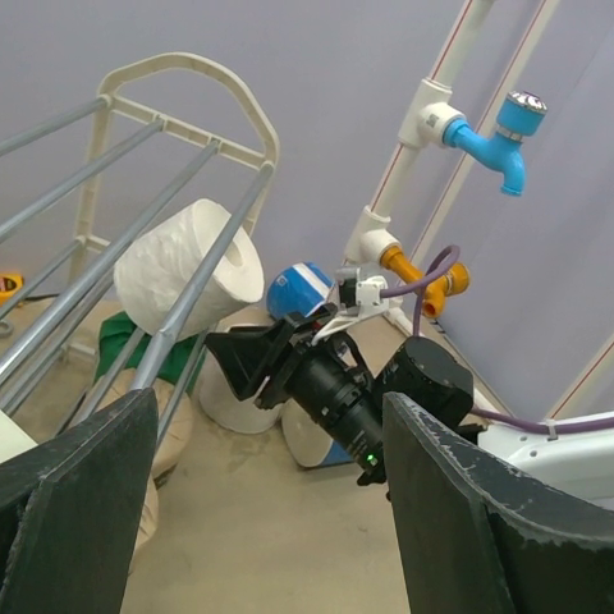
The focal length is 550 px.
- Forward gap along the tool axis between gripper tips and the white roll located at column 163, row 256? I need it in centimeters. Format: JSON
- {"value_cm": 28.6}
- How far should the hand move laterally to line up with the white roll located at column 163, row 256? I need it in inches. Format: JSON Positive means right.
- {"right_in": -4.4}
